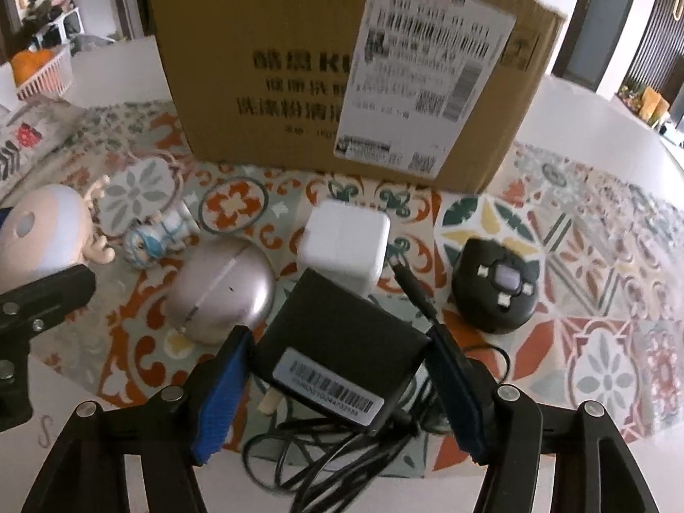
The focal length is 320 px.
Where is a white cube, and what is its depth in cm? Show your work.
Position in the image: (344, 238)
Endpoints: (304, 230), (383, 258)
Span in the image = sqrt((383 - 304)^2 + (258 - 230)^2) = 84 px
True span ≈ 4.4 cm
Distance = focal length * true span / span in the image = 320 * 4.4 / 84 = 16.8 cm
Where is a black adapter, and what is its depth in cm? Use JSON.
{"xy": [336, 352], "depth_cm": 9.9}
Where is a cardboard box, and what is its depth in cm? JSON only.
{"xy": [258, 34], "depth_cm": 14.1}
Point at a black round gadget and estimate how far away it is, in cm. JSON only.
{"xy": [493, 283], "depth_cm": 15.7}
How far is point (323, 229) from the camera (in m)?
0.166
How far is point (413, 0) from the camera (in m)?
0.117
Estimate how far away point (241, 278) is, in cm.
15.0
